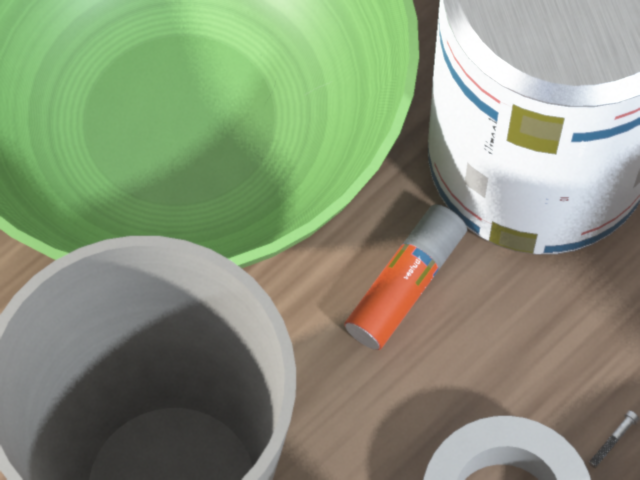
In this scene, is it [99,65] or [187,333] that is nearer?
[187,333]

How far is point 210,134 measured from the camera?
0.602 m

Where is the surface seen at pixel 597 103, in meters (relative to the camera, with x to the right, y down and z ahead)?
(0.075, -0.037, 0.489)

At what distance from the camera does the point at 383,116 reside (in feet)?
1.859

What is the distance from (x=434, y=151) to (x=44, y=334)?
150mm

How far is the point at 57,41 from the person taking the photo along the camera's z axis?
0.609 m

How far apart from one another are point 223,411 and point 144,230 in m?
0.070

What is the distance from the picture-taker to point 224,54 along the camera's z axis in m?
0.614

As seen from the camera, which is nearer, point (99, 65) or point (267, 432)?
point (267, 432)

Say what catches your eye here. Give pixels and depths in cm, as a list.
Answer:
- bolt (614, 438): 55.7 cm

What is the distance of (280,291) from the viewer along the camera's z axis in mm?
583

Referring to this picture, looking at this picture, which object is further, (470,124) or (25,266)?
(25,266)

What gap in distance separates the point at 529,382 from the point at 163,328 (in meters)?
0.124

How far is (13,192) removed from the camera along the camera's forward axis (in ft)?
1.875

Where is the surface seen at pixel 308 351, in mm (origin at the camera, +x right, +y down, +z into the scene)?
(-4, 36, 574)

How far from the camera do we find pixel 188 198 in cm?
59.2

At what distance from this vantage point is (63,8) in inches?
24.00

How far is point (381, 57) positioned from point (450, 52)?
0.073 m
